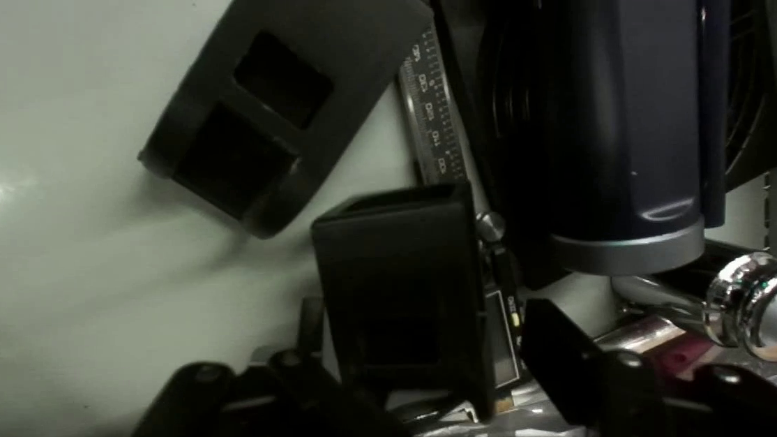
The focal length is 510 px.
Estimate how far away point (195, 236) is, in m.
0.18
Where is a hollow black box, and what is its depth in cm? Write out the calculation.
Location: (291, 72)
Opposite edges: (211, 35), (355, 132)
Size in pixels = √((355 - 211)² + (132 - 35)²) = 174 px
Physical size ≈ 4.3 cm
Distance from the camera = focal length · physical size / size in pixels = 510 · 4.3 / 174 = 12.6 cm
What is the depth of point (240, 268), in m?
0.19
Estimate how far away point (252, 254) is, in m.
0.19
